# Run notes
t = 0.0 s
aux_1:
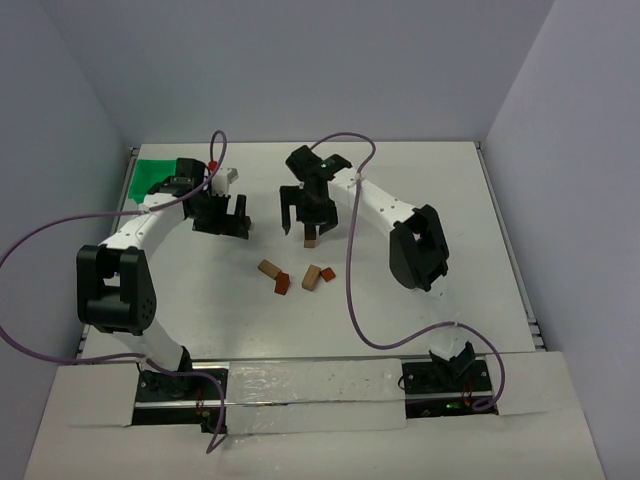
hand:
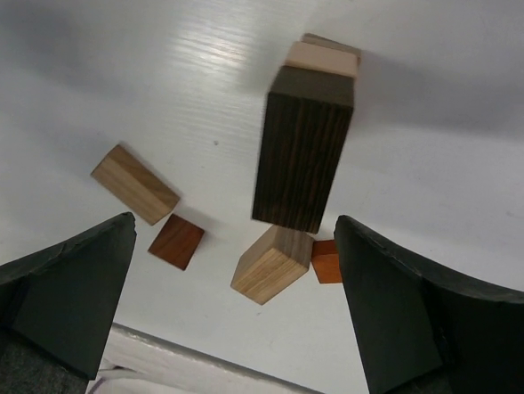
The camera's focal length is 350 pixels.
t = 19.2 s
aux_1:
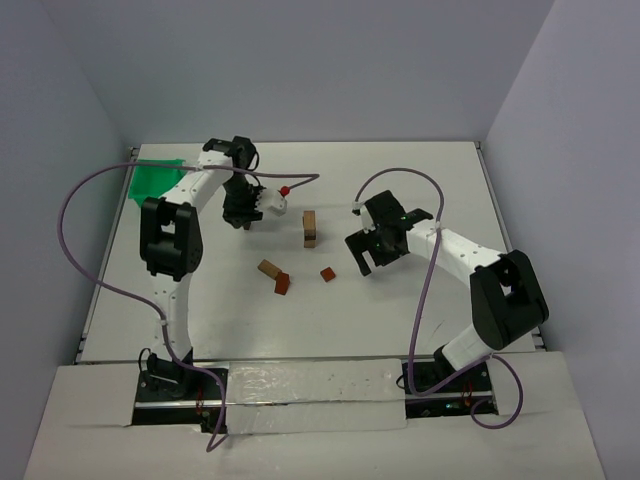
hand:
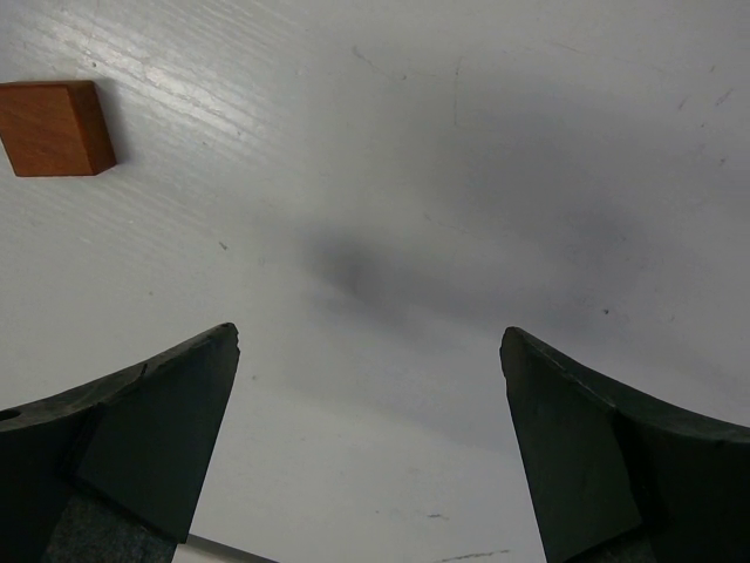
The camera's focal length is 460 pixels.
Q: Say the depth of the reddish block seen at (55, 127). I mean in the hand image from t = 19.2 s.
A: Around 15.2 cm
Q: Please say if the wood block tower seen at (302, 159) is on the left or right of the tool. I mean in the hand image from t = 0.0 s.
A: Right
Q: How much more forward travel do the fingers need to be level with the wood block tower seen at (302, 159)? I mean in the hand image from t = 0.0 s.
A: Around 0.6 cm
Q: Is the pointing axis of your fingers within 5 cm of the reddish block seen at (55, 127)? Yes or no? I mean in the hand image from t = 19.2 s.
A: No
